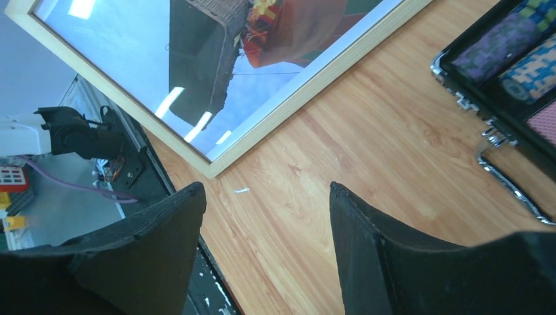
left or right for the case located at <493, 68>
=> Right
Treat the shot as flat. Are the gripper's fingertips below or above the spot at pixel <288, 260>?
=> Above
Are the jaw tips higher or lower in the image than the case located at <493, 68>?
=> Lower
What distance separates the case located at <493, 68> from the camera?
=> 276 mm
